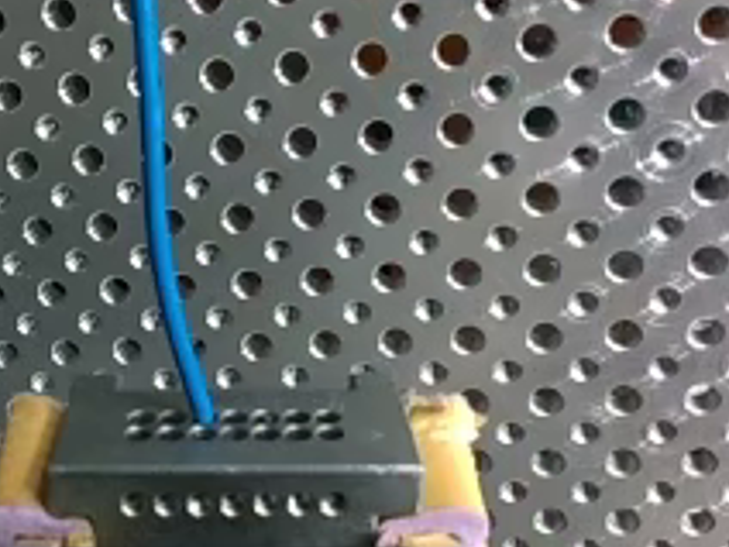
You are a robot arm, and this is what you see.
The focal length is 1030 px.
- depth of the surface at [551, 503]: 31.4cm
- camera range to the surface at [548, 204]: 28.0cm
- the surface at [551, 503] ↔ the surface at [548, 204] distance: 9.2cm
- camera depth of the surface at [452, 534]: 11.6cm
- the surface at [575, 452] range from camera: 30.6cm
